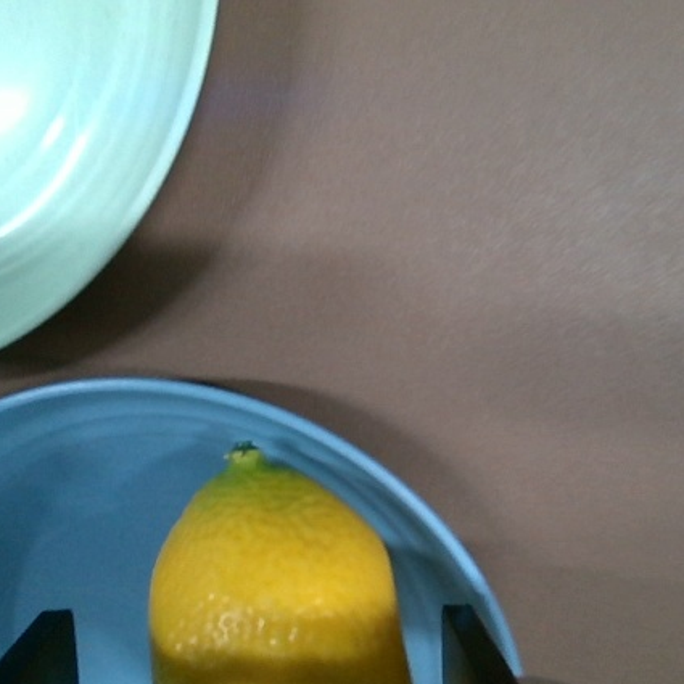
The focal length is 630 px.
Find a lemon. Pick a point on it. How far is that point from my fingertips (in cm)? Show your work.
Where the fingertips would meet: at (260, 615), depth ≈ 16.4 cm
Lemon: at (284, 620), depth ≈ 12.6 cm
Ahead = object depth - fingertip depth = 12.6 - 16.4 = -3.8 cm
Right of the fingertips ≈ 0.7 cm
Down from the fingertips ≈ -1.3 cm
Total distance = √(ahead² + right² + down²) = √((-3.8)² + 0.7² + (-1.3)²) = 4.1 cm
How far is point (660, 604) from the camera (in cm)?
17.5
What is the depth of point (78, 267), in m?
0.148
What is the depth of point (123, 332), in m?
0.174
